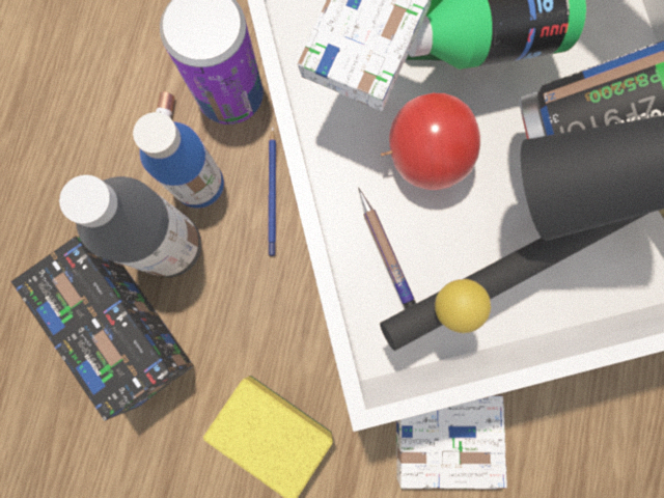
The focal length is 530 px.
| true distance the box at (453, 446) to the bottle at (131, 224) | 313 mm |
| the box at (453, 446) range from camera | 445 mm |
| distance from camera to the bottle at (131, 224) | 353 mm |
| camera depth of the ball at (463, 306) | 369 mm |
